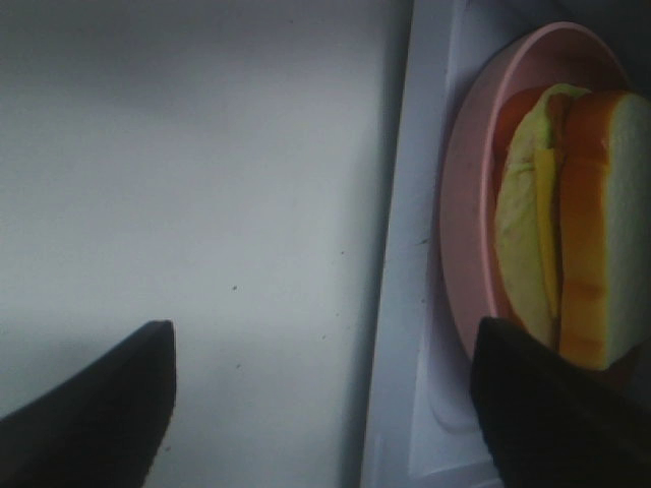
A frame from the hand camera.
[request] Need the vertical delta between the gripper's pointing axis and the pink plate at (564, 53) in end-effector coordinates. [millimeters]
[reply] In the tool frame, the up-or-down offset from the tool line to the pink plate at (564, 53) is 59 millimeters up.
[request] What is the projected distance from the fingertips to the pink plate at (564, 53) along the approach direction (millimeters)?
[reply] Looking down the gripper's axis, the fingertips are behind the pink plate at (564, 53) by 197 millimeters.
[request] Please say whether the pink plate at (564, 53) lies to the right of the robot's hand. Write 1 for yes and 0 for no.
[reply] 1
